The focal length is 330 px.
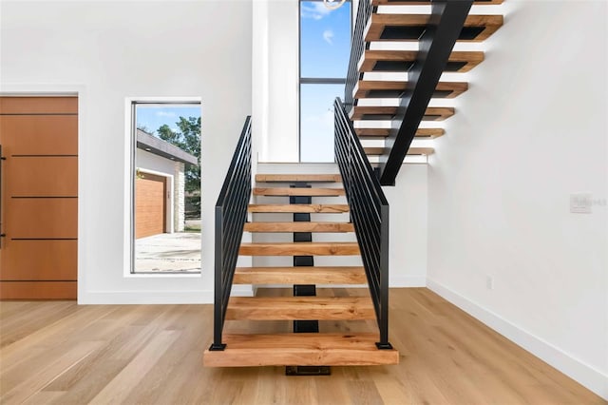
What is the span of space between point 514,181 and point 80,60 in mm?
4616

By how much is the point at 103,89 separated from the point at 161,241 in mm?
1844

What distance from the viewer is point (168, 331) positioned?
288 cm

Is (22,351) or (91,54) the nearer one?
(22,351)

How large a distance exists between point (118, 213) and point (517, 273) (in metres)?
4.01

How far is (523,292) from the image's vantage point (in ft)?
8.39

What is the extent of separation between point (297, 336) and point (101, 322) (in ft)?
6.77

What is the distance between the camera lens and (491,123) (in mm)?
2961

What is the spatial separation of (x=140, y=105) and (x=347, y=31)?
460cm

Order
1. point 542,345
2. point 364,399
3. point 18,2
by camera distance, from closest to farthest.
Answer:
point 364,399 < point 542,345 < point 18,2

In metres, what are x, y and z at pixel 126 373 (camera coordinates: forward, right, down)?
(2.16, -1.17, 1.12)

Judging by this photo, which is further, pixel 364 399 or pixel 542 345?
pixel 542 345

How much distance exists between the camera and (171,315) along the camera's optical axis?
3.30 metres

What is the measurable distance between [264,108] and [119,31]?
211 centimetres

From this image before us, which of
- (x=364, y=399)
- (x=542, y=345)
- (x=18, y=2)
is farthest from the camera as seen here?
(x=18, y=2)

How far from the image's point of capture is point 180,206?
13.0 feet

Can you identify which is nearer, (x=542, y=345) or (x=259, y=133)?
(x=542, y=345)

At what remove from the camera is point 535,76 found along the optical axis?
2.44 metres

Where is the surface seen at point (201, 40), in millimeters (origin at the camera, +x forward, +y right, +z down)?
(3760, -1171, -1857)

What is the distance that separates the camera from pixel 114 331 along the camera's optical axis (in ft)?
9.47

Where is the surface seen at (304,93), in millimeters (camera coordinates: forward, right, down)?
(6543, 9, -2170)

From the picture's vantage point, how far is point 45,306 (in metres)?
3.61

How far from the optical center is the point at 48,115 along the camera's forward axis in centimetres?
384
